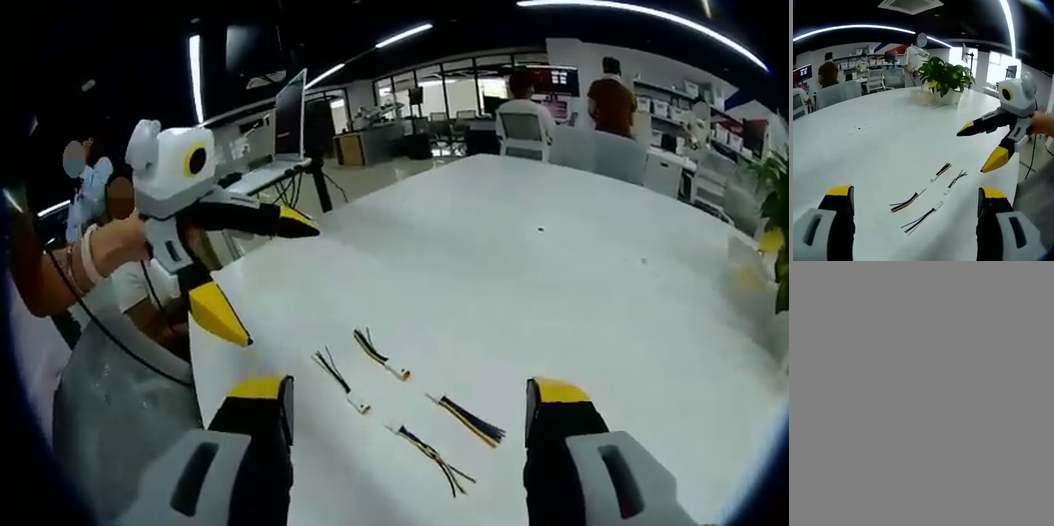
Q1. How far is the potted plant at (943, 79) away from the white table at (854, 158)? Tell me briefly.
A1. I'd say 633 millimetres.

Q2. what depth is the spot at (947, 180) at
Tell me briefly.
A2. 261 millimetres from the camera.

Q3. the camera and the multicolour lead at (905, 201) more than 90 millimetres apart? (yes/no)
A3. Yes.

Q4. Camera distance of the black-yellow lead at (922, 216)? Tell me briefly.
A4. About 178 millimetres from the camera.

Q5. How far do you reckon the spot at (952, 60) is from the black-yellow lead at (922, 216)? Tell me briefly.
A5. About 6812 millimetres apart.

Q6. What depth would a depth sensor at the camera report for the white table at (854, 158)? Tell me briefly.
A6. It's 290 millimetres away.

Q7. the depth at the potted plant at (943, 79)? Tell me briefly.
A7. It's about 653 millimetres away.

Q8. How far would I have to move to get from the spot at (947, 180) to the multicolour lead at (905, 201) in a straight line? Tell me briefly.
A8. Estimated: 113 millimetres.

